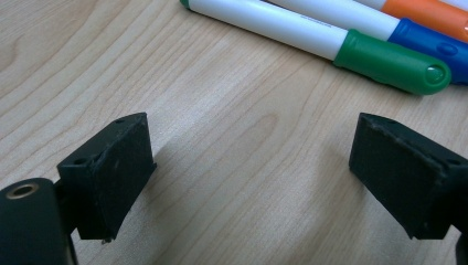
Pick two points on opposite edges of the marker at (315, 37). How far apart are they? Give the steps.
Real size ≈ 1.4 cm
Endpoints: (311, 52), (321, 22)
Size in the image = sqrt((321 - 311)^2 + (52 - 22)^2) = 32 px
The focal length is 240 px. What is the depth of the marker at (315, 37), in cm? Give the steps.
Depth = focal length * real size / size in the image = 240 * 1.4 / 32 = 10.5 cm
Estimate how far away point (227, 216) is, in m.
0.092
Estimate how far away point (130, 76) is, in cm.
11.7
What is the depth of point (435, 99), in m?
0.114
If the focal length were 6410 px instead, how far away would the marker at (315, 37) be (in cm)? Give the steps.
Depth = focal length * real size / size in the image = 6410 * 1.4 / 32 = 280.4 cm
